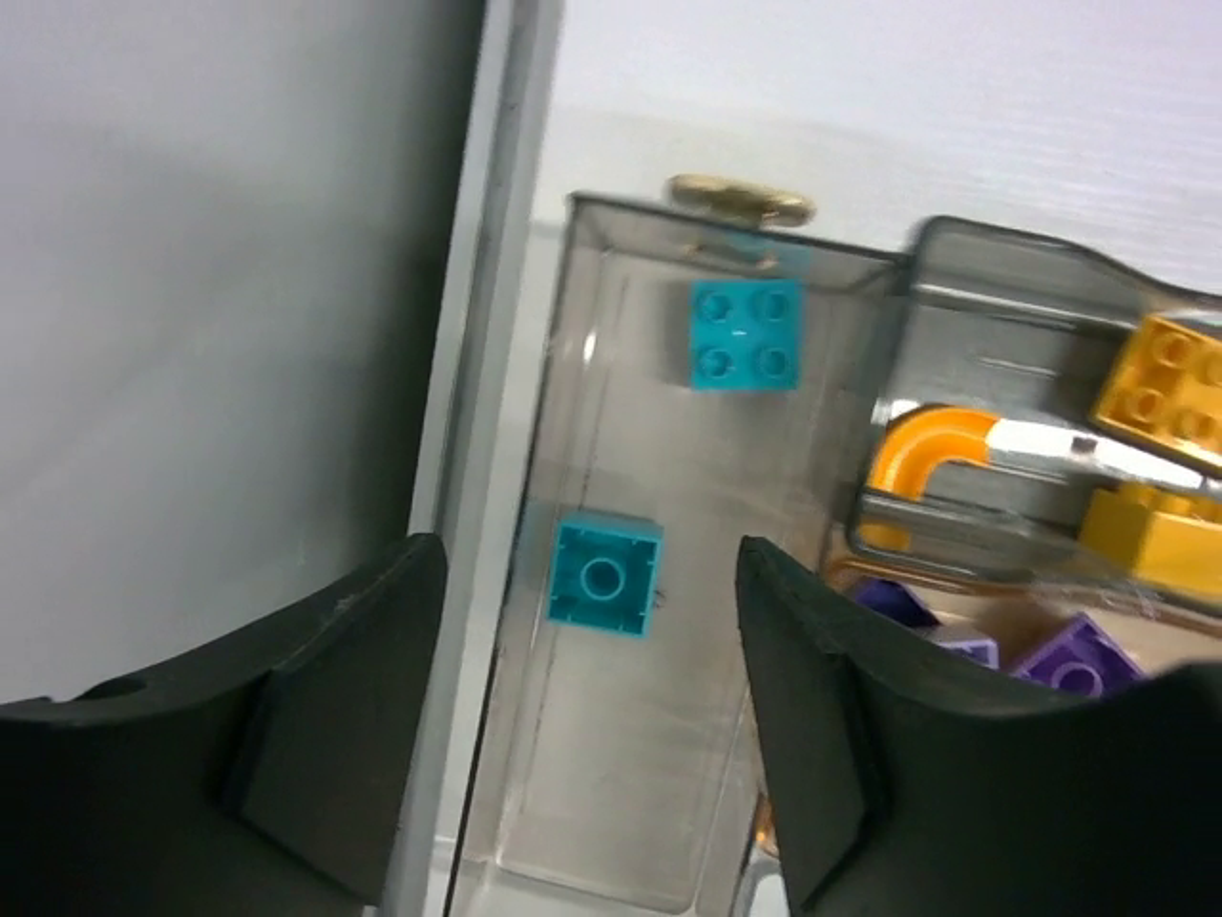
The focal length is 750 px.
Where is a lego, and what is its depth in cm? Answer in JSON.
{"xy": [604, 554], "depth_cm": 22.4}
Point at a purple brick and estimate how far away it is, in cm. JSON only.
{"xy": [884, 597], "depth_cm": 22.5}
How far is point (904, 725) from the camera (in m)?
0.061
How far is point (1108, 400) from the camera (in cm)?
20.6
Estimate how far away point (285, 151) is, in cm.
23.5
